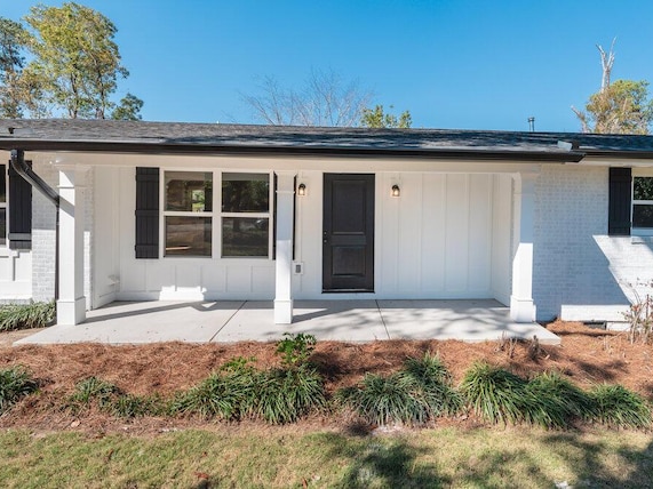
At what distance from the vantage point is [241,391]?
128 inches

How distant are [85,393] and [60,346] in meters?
1.45

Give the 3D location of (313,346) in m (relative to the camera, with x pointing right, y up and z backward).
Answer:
(-0.14, -1.14, -4.22)

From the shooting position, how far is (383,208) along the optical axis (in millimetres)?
6841

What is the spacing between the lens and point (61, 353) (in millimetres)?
4047

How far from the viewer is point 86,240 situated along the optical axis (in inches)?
224

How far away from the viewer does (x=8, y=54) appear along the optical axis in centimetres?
2256

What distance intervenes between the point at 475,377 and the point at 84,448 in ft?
10.6

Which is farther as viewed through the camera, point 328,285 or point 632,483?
point 328,285

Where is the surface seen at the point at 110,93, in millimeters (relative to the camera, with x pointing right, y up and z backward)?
(-12156, 8514, -20856)

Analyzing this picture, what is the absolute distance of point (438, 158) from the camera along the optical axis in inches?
188

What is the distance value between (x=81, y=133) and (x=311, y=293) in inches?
171

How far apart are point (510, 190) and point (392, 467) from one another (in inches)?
195

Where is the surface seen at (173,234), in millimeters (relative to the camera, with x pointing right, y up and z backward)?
(-2700, 172, -6572)

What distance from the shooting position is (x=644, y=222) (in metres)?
6.33

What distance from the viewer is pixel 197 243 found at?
6.62 metres

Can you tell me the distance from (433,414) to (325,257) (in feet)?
12.7

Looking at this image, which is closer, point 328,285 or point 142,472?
point 142,472

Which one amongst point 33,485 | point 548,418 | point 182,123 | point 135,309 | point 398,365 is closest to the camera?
point 33,485

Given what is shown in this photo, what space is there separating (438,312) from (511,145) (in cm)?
271

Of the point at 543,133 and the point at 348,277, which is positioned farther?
the point at 543,133

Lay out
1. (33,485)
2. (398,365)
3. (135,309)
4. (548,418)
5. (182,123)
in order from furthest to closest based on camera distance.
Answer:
(182,123) → (135,309) → (398,365) → (548,418) → (33,485)

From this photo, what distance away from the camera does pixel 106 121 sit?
7.83m
